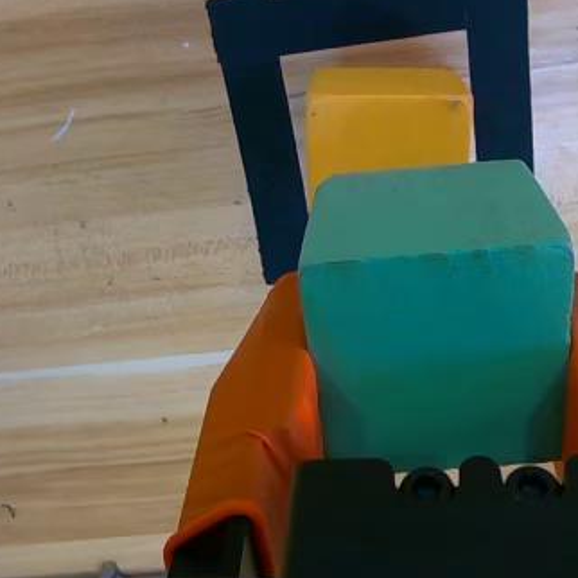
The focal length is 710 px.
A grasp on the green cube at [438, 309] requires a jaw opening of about 4cm.
